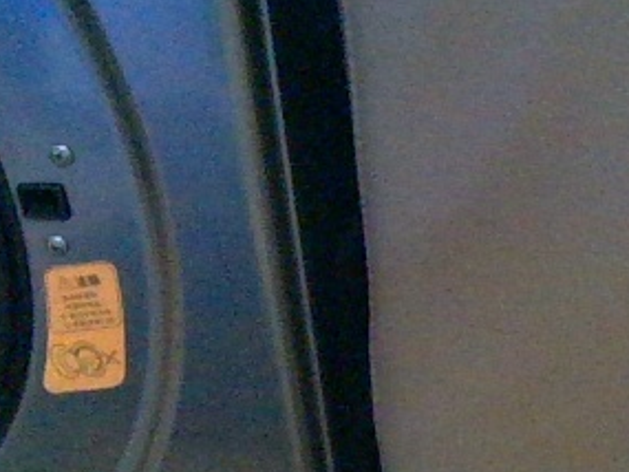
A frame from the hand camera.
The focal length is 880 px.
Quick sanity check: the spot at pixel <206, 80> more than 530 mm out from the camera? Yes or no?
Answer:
No.
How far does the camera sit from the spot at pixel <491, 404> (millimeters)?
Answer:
346 mm.
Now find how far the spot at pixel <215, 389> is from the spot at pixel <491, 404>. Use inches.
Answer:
4.3 in.
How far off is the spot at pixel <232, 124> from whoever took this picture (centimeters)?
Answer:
29.7 cm.
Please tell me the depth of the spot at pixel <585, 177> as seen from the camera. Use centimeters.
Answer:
29.2 cm.
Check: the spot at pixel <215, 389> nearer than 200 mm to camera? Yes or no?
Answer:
No.
